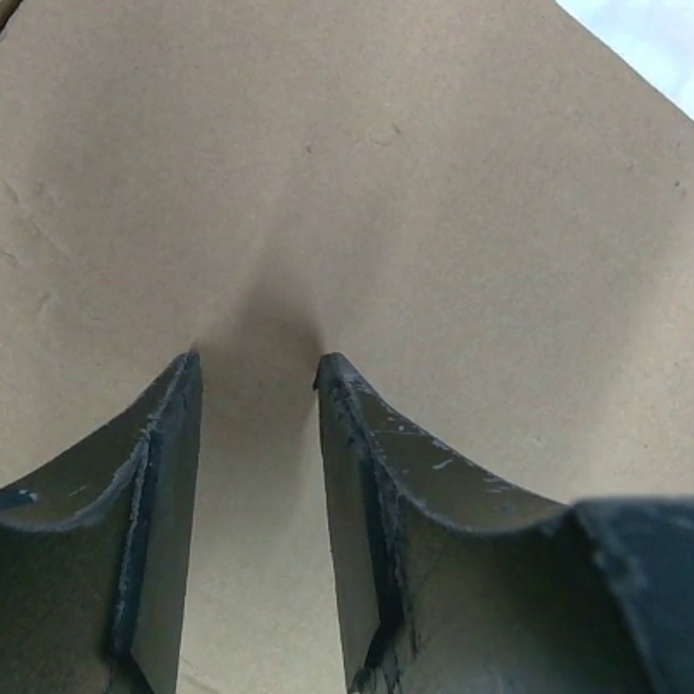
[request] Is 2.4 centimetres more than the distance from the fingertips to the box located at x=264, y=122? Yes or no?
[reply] no
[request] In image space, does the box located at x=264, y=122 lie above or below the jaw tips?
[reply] above
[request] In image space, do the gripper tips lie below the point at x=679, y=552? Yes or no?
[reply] no
